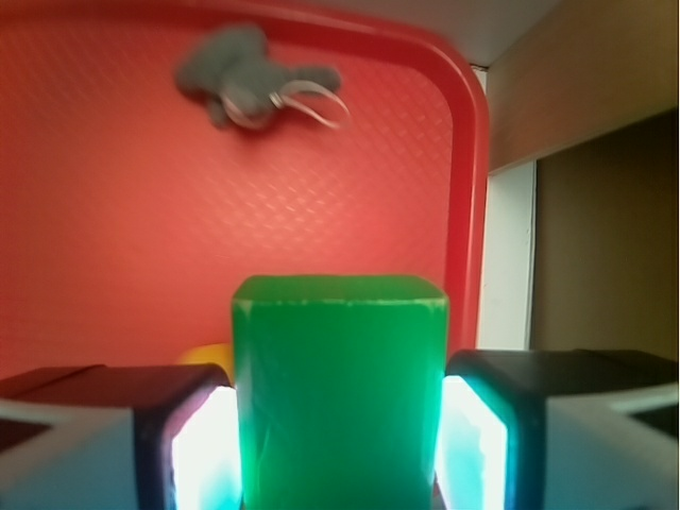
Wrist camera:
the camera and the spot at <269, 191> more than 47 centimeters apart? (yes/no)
no
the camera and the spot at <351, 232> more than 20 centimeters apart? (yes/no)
yes
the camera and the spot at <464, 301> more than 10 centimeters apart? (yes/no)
yes
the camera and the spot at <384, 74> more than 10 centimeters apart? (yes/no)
yes
